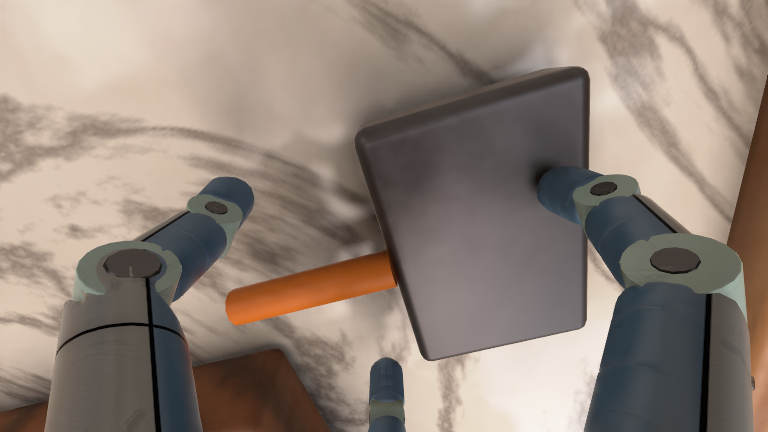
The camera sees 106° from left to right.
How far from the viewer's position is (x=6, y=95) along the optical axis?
0.414 ft

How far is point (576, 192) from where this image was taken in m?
0.093

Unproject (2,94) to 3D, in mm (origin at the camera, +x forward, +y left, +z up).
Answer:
(126, 164, 52)

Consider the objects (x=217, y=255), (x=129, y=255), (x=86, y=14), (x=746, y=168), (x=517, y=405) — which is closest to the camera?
(x=129, y=255)

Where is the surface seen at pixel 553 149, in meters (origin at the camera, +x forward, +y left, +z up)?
(0.112, -0.065, 0.025)

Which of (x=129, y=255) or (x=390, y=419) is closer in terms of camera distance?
(x=129, y=255)

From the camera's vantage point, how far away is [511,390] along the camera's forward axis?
0.215m

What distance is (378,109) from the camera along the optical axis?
133mm

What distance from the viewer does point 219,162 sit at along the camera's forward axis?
14.1 centimetres

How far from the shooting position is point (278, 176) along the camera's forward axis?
0.144m

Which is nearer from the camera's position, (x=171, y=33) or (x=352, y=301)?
(x=171, y=33)

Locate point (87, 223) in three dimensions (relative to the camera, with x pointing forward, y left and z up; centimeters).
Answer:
(15.2, 15.4, -0.4)

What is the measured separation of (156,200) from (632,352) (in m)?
0.188

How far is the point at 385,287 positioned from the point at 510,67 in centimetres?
11.1

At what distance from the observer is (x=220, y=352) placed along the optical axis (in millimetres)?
192

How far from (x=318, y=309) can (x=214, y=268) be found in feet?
0.209

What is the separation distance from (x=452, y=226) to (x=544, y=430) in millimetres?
227

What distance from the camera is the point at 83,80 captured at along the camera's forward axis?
125 millimetres

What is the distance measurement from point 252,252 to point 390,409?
0.351ft

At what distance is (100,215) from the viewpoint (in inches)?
5.91

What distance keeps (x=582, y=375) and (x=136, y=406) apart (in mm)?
260

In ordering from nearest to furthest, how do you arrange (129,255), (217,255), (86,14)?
1. (129,255)
2. (217,255)
3. (86,14)

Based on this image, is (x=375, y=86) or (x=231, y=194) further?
(x=375, y=86)
